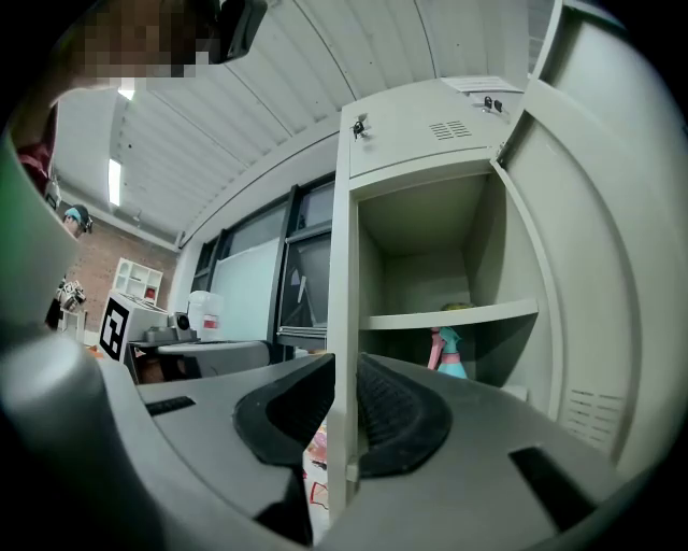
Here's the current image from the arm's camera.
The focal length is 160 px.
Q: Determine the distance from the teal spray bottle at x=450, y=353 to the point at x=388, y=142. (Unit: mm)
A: It comes to 401 millimetres.
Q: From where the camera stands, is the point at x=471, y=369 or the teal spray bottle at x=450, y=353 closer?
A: Closer: the teal spray bottle at x=450, y=353
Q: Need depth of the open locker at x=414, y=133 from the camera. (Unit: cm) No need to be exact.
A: Around 24 centimetres.
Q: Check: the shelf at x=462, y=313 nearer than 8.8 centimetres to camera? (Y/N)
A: N
